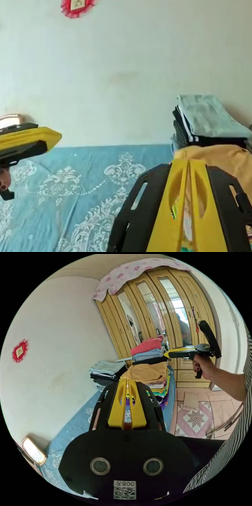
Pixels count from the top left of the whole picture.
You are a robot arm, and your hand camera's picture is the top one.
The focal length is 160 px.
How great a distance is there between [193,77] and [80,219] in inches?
51.88

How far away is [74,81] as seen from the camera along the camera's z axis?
151.8 centimetres

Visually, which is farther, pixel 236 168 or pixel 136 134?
pixel 136 134

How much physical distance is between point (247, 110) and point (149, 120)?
0.95 metres

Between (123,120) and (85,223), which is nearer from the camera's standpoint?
(85,223)

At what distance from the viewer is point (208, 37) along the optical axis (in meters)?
1.18

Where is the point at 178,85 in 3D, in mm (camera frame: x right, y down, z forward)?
(424, -355, 1356)

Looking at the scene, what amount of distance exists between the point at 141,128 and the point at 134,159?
0.33 m

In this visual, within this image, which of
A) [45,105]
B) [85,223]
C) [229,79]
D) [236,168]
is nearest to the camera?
[236,168]

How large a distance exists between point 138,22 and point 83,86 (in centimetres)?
69.6

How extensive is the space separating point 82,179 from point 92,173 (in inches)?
3.78

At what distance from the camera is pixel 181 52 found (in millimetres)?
1268

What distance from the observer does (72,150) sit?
1595 mm

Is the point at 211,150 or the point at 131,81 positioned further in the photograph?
the point at 131,81

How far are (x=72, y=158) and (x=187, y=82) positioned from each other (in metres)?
1.19

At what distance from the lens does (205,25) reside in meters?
1.15

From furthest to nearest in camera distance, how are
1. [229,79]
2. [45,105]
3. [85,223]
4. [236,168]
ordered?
1. [45,105]
2. [229,79]
3. [85,223]
4. [236,168]

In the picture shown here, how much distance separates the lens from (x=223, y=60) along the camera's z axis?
1199 mm

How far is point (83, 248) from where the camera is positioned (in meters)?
0.61

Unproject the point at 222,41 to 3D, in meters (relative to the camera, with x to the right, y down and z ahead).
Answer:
(0.722, -0.761, 1.155)

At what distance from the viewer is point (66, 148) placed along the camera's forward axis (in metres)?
1.65

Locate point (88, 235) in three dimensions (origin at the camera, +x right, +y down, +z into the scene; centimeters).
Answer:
(-21.6, 49.3, 68.4)

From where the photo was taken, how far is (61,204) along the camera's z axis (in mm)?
938
